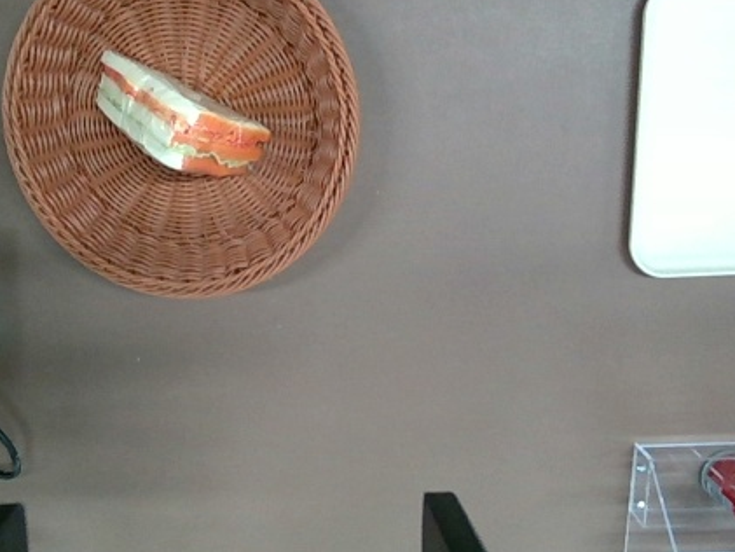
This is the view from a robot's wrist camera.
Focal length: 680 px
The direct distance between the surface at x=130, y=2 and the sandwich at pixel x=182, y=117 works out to 16 cm.
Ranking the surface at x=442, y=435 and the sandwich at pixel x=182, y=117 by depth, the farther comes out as the surface at x=442, y=435.
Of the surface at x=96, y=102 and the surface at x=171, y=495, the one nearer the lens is the surface at x=96, y=102.
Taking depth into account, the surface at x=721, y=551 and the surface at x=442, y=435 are 32 cm apart.
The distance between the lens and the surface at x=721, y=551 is 72 cm.
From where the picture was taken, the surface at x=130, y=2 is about 55 cm away.
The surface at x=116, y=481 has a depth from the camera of 67 cm.
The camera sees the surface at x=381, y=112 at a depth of 60 cm.
